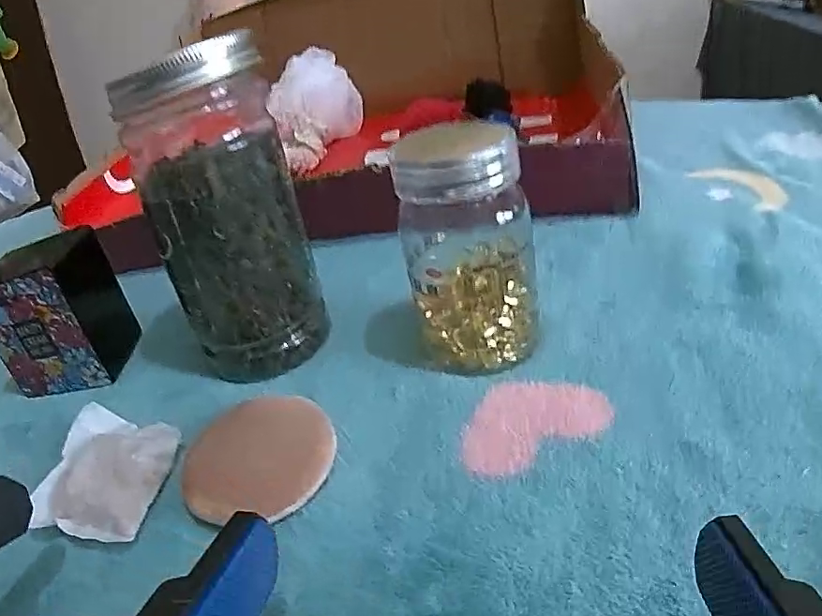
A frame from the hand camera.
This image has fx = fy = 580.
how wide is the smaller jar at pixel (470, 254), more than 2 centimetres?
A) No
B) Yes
B) Yes
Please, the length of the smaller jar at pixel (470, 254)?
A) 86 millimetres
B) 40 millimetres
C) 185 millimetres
A) 86 millimetres
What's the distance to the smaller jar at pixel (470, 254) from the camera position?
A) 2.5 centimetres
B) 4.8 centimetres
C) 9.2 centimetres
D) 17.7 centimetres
D) 17.7 centimetres
